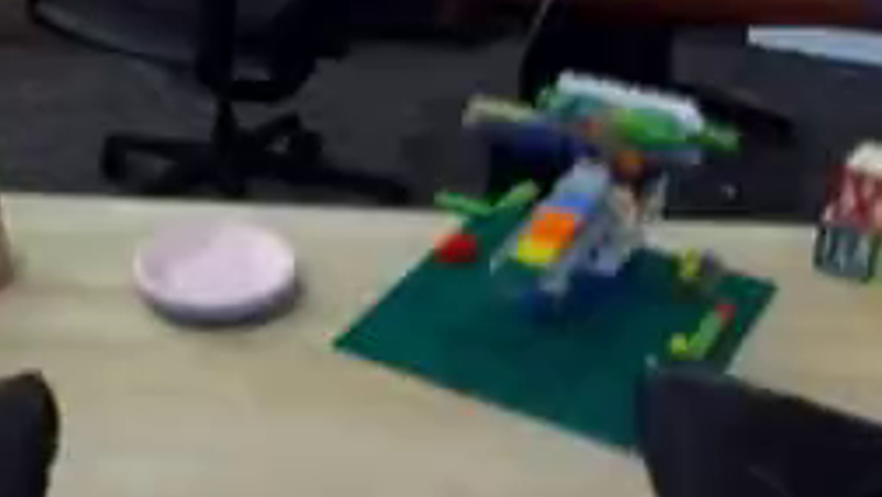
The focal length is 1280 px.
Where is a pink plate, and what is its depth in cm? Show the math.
Position in the image: (218, 267)
Edges: (134, 273), (295, 273)
Size in the image = 295 - 134 = 161 px
Actual size: about 7.8 cm
Distance from the camera = focal length * actual size / size in the image = 1280 * 7.8 / 161 = 62.0 cm
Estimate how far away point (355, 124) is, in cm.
274.0
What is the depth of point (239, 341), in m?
0.59
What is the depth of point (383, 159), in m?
2.59
